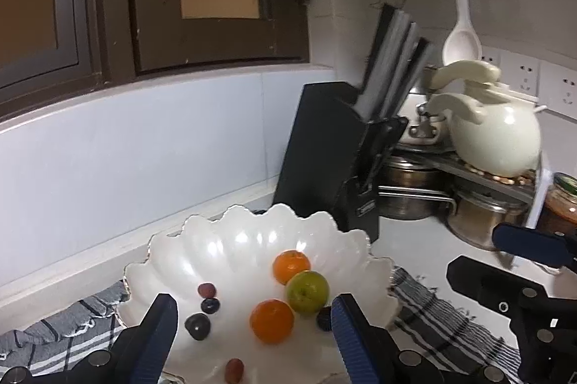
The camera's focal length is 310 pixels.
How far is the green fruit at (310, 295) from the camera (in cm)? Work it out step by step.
Real size ~ 4.6 cm
Endpoints: (292, 277), (322, 307)
Size in the image = sqrt((322 - 292)**2 + (307 - 277)**2) = 42 px
Depth = focal length * real size / size in the image = 310 * 4.6 / 42 = 34.0 cm
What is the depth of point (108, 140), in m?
0.34
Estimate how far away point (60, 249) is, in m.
0.34
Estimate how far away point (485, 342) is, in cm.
25.5
